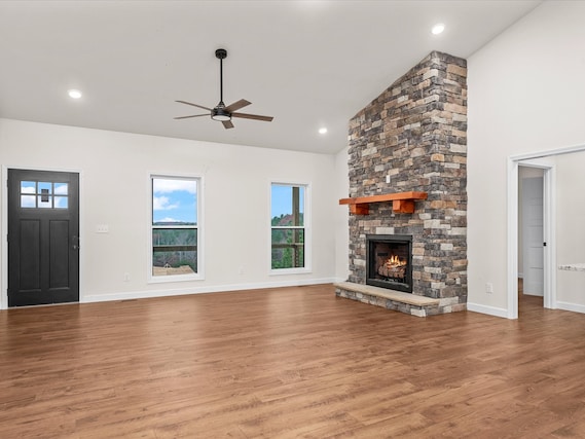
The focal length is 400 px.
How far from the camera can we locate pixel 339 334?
431cm

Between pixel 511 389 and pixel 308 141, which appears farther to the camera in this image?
pixel 308 141

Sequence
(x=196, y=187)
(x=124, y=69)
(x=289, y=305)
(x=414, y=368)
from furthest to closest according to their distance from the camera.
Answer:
(x=196, y=187), (x=289, y=305), (x=124, y=69), (x=414, y=368)

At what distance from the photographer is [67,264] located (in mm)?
6239

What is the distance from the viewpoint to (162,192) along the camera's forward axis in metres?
7.16

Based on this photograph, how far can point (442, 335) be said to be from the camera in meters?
4.22

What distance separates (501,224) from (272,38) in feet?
12.0

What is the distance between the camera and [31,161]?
19.9ft

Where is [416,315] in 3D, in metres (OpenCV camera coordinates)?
(1.59, 1.22, 5.11)

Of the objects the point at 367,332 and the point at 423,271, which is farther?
the point at 423,271

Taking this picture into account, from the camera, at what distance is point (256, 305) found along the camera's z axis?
5.97 metres

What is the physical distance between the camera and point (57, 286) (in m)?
6.21

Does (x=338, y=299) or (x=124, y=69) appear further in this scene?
(x=338, y=299)

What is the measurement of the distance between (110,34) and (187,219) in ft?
11.8

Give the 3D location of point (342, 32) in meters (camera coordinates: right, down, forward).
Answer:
(0.59, -2.18, 4.69)

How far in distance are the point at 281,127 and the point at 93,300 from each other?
415 centimetres

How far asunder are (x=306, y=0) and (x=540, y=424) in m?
4.07

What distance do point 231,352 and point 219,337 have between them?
0.55 meters

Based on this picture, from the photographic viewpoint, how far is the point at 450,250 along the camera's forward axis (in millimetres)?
5391

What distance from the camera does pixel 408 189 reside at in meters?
5.63

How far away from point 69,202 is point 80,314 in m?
1.85

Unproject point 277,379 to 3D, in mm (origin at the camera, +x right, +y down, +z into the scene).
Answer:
(-116, 1211, 3034)

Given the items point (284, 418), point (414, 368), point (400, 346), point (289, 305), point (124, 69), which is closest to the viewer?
point (284, 418)
